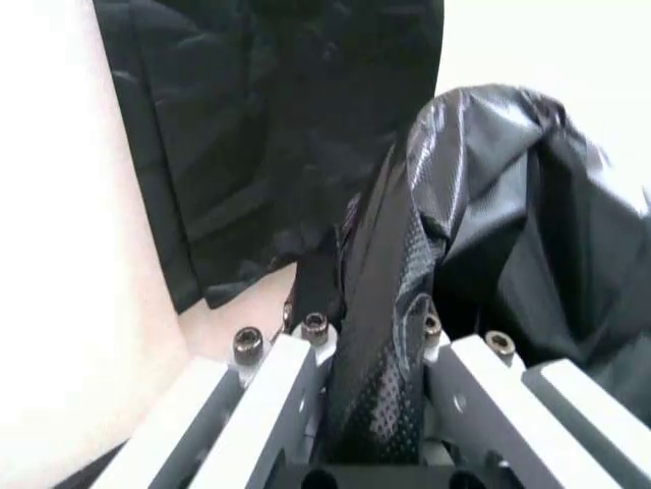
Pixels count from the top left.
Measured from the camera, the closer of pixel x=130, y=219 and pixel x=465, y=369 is pixel x=465, y=369.
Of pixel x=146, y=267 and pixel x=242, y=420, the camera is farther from pixel x=146, y=267.
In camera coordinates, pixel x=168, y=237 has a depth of 309 mm.
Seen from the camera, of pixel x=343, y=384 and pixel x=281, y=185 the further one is pixel x=281, y=185.
